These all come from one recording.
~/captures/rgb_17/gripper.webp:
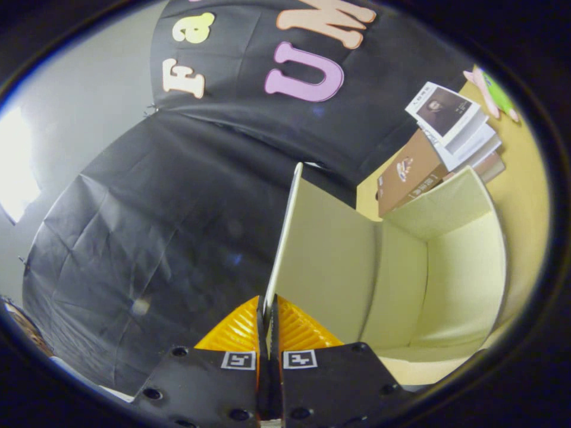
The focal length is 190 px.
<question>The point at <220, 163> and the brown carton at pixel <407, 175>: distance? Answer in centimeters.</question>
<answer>around 76.4 cm</answer>
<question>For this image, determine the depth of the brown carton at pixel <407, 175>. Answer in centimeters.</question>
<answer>around 46.0 cm</answer>
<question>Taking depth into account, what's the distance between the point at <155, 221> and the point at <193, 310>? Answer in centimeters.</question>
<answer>around 41.1 cm</answer>
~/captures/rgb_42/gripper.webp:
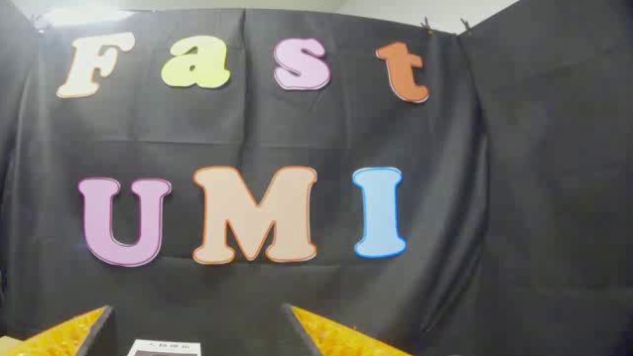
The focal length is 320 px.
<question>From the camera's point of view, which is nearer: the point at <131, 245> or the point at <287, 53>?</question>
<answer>the point at <131, 245></answer>
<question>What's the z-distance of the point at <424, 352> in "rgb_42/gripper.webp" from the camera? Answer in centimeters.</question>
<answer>around 93.6 cm</answer>
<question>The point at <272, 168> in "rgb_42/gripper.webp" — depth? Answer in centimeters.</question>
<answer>around 101.1 cm</answer>
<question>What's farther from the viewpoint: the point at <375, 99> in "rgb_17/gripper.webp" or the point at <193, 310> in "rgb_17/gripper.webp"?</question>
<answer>the point at <375, 99> in "rgb_17/gripper.webp"</answer>
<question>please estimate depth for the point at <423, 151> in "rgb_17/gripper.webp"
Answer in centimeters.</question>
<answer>around 39.3 cm</answer>
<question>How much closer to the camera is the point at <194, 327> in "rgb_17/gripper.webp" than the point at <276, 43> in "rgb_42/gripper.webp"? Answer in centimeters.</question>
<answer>64.0 cm</answer>
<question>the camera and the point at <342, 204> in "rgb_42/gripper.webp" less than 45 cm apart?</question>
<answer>no</answer>
